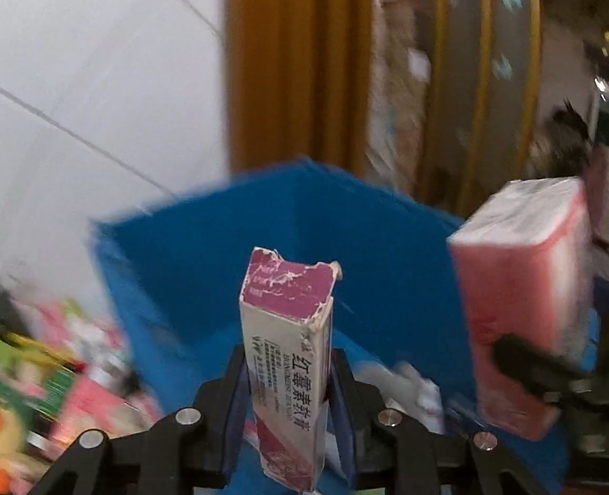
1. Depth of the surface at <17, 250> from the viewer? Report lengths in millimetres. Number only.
524
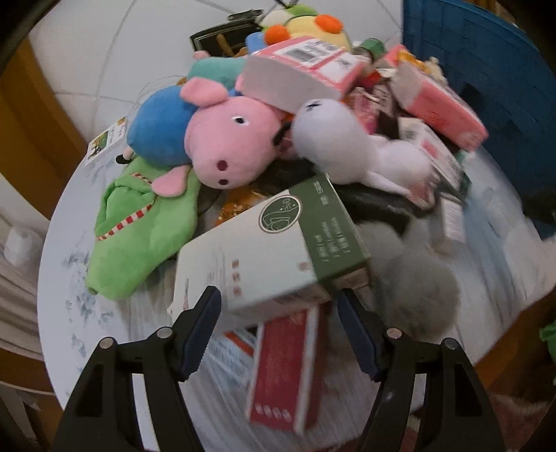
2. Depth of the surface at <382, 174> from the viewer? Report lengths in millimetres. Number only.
153
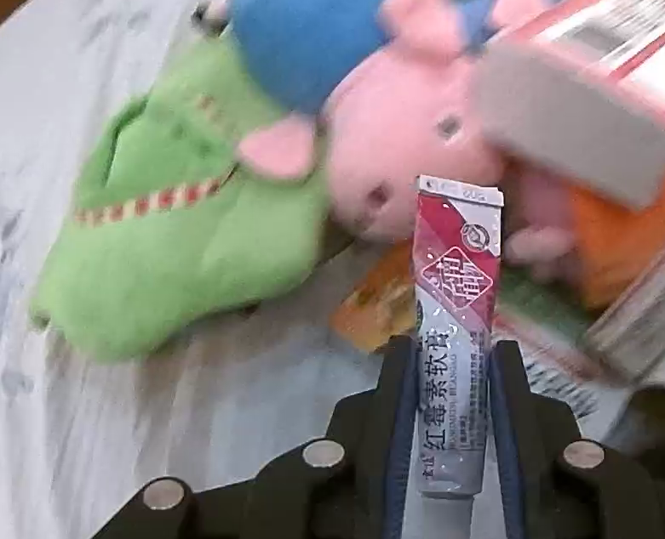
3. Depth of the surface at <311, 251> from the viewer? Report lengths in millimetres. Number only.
261
